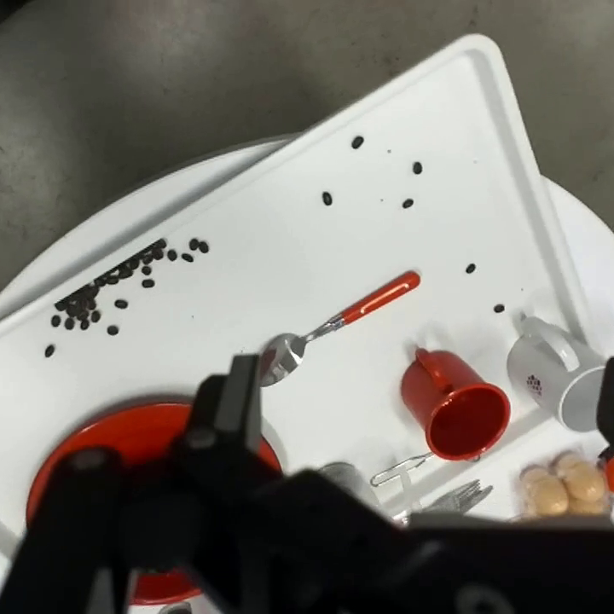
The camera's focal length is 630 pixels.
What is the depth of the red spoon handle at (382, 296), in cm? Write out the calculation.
Actual size ≈ 8.7 cm
Endpoints: (343, 320), (418, 275)
Size in pixels = sqrt((418 - 343)^2 + (320 - 275)^2) = 87 px
Distance from the camera = focal length * actual size / size in pixels = 630 * 8.7 / 87 = 63.0 cm
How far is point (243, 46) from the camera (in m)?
1.298
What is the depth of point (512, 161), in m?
0.590
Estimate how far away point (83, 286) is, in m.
0.528
